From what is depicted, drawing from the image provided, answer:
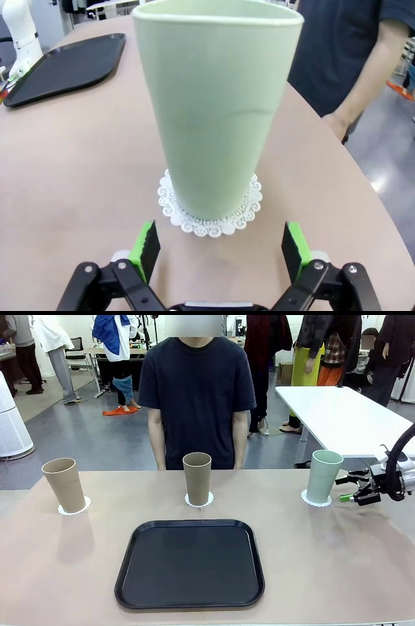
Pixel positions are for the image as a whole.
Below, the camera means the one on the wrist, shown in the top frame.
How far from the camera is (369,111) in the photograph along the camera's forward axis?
198.6 cm

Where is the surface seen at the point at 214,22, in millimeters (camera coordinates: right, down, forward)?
(2, -47, 71)

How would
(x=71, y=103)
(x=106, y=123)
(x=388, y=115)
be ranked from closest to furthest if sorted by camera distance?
1. (x=106, y=123)
2. (x=71, y=103)
3. (x=388, y=115)

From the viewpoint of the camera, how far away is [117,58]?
0.43 m

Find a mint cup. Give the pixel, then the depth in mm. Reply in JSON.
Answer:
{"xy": [217, 103], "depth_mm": 98}

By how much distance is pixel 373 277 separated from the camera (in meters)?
0.15

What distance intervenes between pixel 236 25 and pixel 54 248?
21.8 cm

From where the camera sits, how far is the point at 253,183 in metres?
0.23

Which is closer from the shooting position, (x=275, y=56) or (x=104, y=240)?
(x=275, y=56)

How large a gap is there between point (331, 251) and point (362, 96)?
0.44 metres

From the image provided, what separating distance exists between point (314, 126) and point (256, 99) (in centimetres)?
23.0

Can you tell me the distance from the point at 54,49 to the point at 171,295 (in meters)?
0.73

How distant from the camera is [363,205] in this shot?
0.21m

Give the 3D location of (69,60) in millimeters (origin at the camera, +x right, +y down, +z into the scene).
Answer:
(-349, -249, 476)

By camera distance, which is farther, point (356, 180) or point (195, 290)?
point (356, 180)

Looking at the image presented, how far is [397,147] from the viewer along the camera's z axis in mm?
1632

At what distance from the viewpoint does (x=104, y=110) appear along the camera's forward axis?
311 mm

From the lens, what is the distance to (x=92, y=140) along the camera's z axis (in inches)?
10.46
